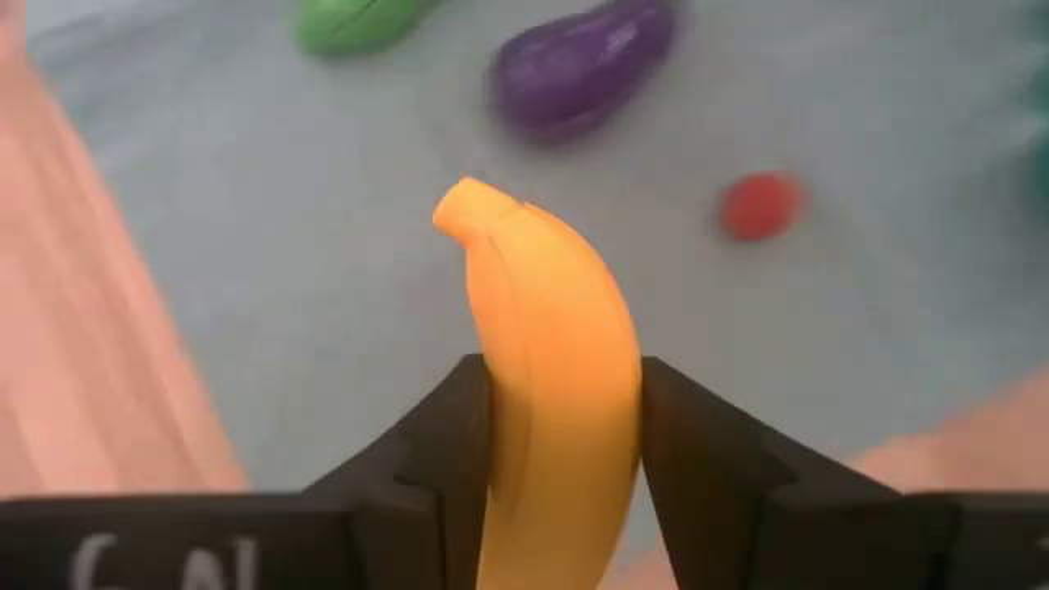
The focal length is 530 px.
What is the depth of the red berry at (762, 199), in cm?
17.7
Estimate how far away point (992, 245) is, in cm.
19.0
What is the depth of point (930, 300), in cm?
18.8
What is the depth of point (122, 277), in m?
0.180
